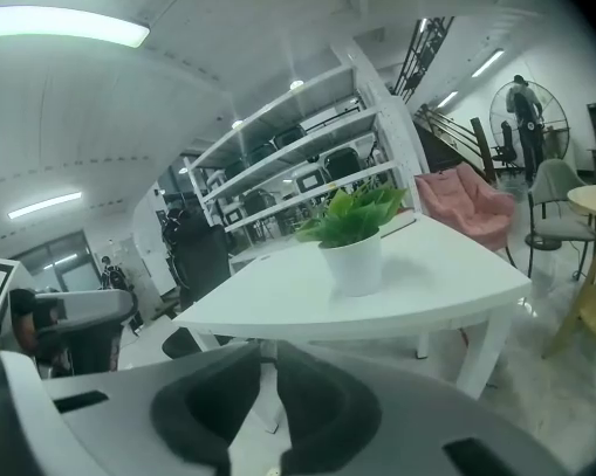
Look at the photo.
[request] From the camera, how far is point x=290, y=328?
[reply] 10.8 in
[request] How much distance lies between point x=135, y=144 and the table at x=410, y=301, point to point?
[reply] 133.9 in
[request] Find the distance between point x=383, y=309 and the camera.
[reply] 9.2 in
